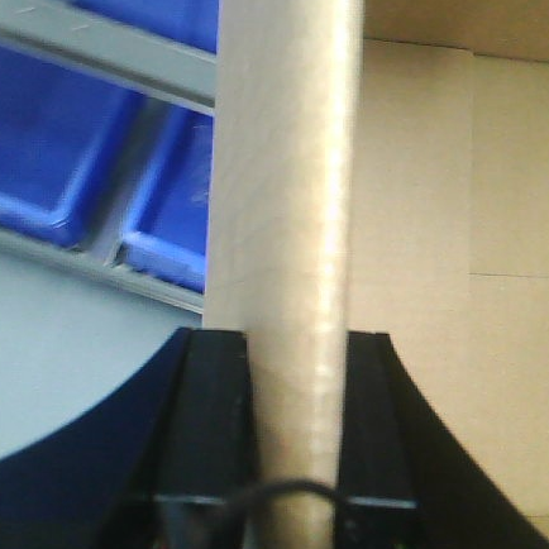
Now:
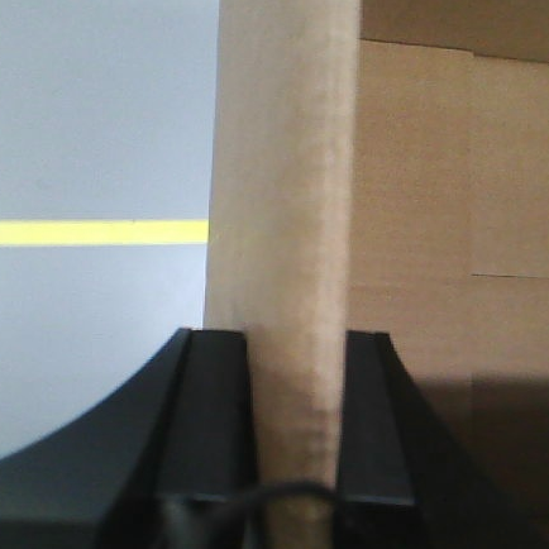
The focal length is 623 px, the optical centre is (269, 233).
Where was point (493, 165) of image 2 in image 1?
[495, 165]
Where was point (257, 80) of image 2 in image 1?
[260, 81]
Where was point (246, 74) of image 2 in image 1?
[248, 74]
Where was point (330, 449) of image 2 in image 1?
moved
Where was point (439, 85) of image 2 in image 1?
[441, 84]
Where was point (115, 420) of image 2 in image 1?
on the gripper
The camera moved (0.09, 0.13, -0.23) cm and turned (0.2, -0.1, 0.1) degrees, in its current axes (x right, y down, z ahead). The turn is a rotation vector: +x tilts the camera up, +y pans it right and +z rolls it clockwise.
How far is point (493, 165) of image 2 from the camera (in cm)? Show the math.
Same point in image 1: (495, 165)
Lens distortion: small
With the camera's turn undone = (495, 165) rotated by (-0.2, 0.1, -0.1) degrees = (496, 167)
Parallax in x = 496 - 493 = 3 px, too small to triangulate
Depth ≈ 35.0 cm
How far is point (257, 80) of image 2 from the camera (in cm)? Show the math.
Same point in image 1: (260, 81)
Lens distortion: small
With the camera's turn undone = (260, 81) rotated by (-0.2, 0.1, -0.1) degrees = (261, 83)
Parallax in x = 261 - 257 = 4 px, too small to triangulate
Depth ≈ 12.3 cm
